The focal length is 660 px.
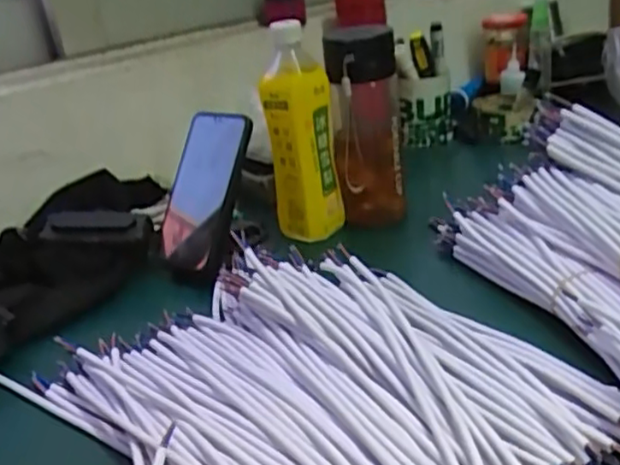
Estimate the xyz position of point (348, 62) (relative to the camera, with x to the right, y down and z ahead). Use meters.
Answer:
(0.036, -0.158, 0.616)

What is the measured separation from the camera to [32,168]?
0.70 meters

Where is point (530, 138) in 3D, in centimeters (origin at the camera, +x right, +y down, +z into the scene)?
(20.3, -8.6, 61.0)

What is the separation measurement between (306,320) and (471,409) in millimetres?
134

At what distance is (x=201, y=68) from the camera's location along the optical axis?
75.8cm

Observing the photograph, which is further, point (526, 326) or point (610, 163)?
point (610, 163)

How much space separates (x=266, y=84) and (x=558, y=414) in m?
0.40

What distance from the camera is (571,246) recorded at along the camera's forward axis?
1.725ft

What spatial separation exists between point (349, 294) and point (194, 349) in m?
0.13

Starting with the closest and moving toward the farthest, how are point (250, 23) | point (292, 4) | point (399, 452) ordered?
point (399, 452), point (292, 4), point (250, 23)

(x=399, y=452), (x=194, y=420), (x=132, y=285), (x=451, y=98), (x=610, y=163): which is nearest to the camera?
(x=399, y=452)

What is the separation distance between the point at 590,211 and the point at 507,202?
0.09 metres

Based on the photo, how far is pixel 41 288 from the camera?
0.61 metres

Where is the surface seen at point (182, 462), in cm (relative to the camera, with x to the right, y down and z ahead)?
(-7.5, 13.6, 39.1)

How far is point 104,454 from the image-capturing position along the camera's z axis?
0.45 meters

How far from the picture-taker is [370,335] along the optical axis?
46.7cm

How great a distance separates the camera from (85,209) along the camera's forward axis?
693 mm

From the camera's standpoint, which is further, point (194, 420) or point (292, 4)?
point (292, 4)

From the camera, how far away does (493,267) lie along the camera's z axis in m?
0.59

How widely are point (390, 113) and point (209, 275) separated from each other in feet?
0.81

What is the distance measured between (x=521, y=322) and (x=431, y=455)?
0.17 meters

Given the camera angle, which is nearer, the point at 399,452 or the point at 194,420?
the point at 399,452

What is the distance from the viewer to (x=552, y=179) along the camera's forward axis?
0.58 metres
